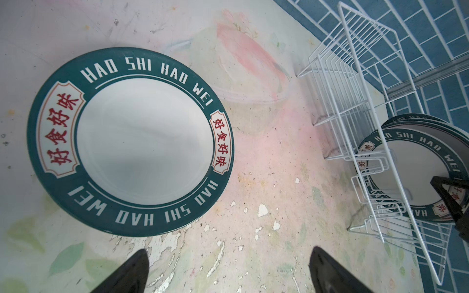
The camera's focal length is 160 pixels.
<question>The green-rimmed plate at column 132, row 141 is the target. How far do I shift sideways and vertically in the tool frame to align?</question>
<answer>Left 9.9 cm and up 2.6 cm.</answer>
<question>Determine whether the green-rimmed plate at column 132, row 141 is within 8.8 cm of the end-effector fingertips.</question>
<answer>No.</answer>
